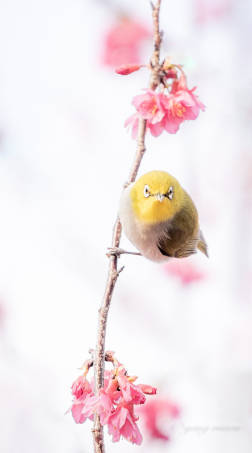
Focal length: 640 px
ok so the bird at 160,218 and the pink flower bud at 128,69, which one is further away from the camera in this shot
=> the bird
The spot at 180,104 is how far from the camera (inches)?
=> 14.8 inches
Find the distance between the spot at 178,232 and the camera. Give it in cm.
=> 46.3 centimeters
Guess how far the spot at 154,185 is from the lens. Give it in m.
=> 0.403 meters
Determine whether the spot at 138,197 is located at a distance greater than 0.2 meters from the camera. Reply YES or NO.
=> YES
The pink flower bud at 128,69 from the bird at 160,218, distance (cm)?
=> 11.0 centimeters
